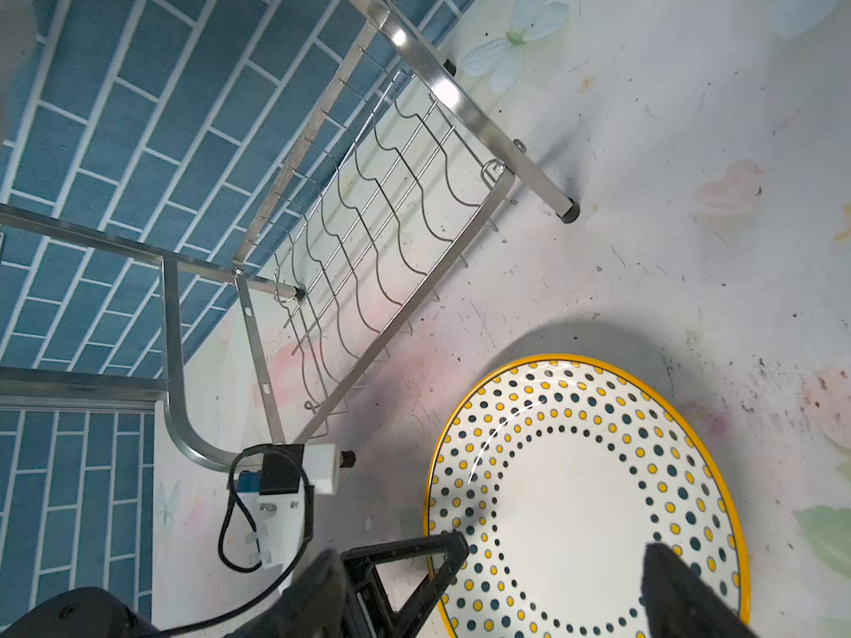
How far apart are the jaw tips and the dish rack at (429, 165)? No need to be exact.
About 16 inches straight-line.
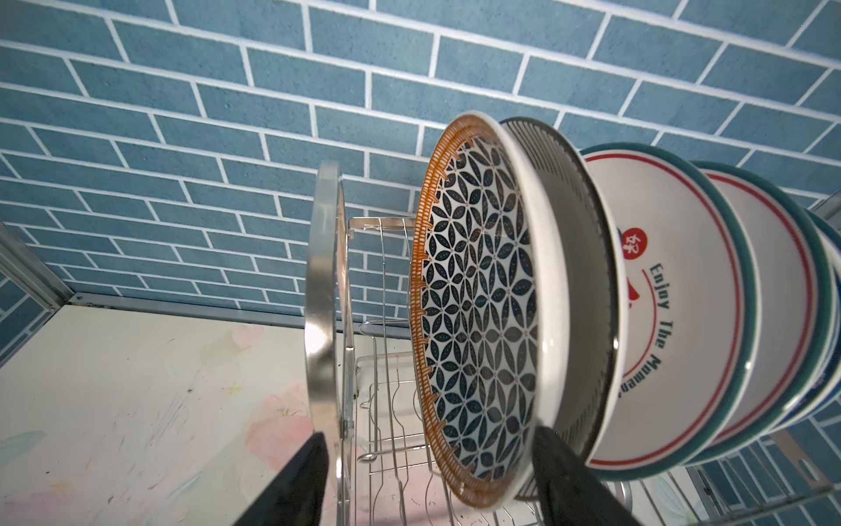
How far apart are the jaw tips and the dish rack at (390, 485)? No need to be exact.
About 17 inches straight-line.
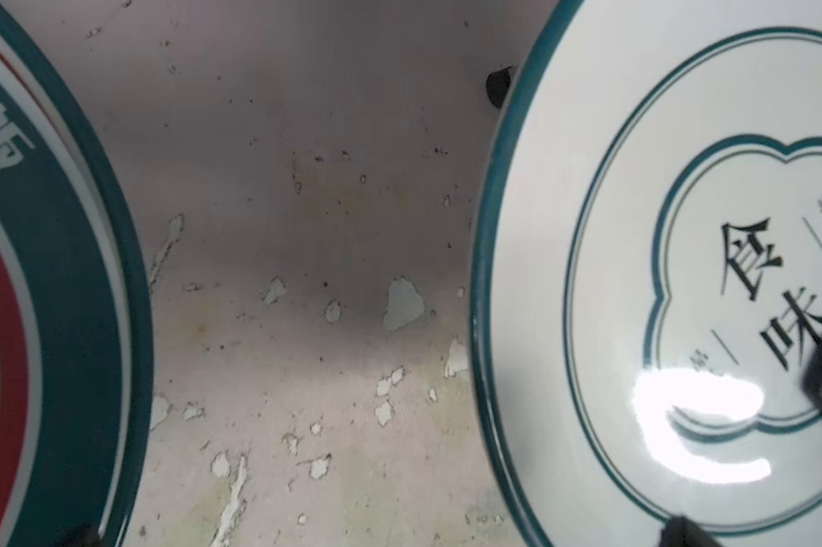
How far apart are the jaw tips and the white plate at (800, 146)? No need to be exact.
About 5 inches straight-line.
